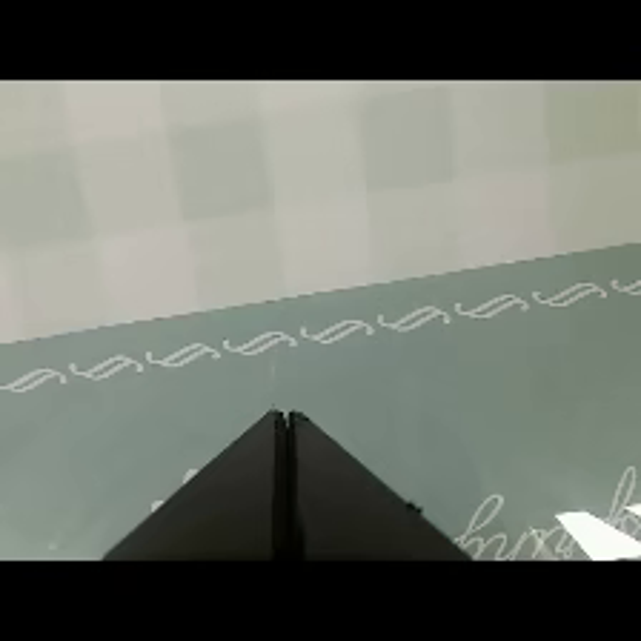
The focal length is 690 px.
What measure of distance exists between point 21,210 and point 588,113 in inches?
9.60

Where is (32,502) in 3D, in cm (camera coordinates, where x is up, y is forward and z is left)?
(-8.1, 32.6, 12.6)

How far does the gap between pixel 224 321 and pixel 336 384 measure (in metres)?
0.058

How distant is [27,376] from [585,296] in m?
0.254

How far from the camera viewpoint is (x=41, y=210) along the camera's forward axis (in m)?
0.294

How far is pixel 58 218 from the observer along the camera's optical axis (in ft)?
0.968

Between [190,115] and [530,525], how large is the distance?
24.6 cm

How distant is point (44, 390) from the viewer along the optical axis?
1.027 feet

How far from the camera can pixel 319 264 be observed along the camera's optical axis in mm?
302

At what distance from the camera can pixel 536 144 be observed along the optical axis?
0.292 meters

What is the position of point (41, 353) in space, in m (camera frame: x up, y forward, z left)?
(-0.010, 0.309, 0.115)

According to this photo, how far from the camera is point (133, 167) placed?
0.954ft

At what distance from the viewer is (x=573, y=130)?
0.955 feet

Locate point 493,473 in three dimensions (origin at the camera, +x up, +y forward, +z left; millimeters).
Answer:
(-67, 326, -92)

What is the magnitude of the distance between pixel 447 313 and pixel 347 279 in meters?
0.048

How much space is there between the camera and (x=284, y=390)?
0.315 meters

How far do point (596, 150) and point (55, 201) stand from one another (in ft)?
0.760

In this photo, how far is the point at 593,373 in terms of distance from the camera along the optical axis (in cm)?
31.6
